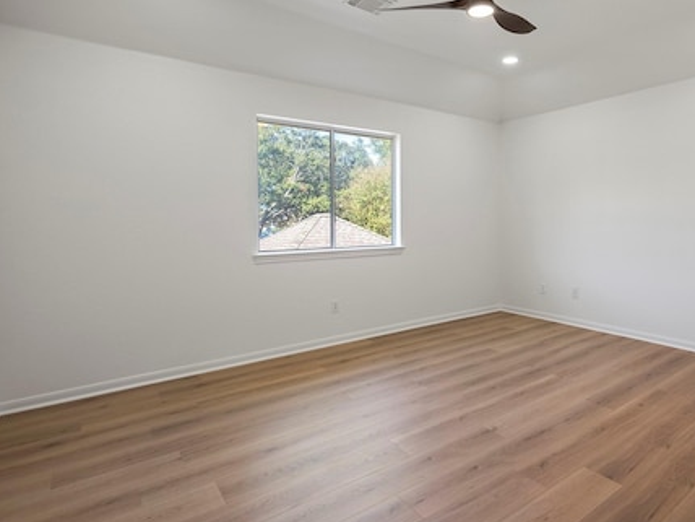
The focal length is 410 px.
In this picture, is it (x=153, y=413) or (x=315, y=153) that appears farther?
(x=315, y=153)

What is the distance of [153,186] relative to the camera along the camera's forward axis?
11.2 feet

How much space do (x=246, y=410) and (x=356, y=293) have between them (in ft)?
5.71

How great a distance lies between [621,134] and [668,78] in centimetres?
66

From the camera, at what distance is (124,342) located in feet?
11.2

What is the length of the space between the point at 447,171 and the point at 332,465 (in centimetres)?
362

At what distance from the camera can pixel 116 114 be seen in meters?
3.25

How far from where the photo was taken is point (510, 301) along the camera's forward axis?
17.6 feet

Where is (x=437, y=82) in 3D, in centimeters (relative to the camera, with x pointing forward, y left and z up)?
(425, -100, 196)

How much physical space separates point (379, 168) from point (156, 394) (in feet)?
9.39

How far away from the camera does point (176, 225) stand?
351cm

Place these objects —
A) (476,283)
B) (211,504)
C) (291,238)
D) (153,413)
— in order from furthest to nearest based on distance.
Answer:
1. (476,283)
2. (291,238)
3. (153,413)
4. (211,504)

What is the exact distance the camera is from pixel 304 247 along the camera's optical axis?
4.18m

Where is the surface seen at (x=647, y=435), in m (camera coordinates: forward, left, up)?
(2.21, -1.73, -1.00)

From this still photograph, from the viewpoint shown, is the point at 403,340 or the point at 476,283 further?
the point at 476,283

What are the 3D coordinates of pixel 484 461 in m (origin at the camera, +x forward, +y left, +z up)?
(2.13, -0.72, -1.02)

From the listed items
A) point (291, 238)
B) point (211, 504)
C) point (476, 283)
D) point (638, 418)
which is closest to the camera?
point (211, 504)

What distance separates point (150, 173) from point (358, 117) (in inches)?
76.1

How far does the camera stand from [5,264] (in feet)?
10.1

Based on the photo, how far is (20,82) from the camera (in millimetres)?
3003

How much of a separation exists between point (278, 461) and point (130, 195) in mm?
2217

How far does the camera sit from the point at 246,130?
12.1ft

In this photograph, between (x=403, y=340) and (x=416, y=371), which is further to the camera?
(x=403, y=340)
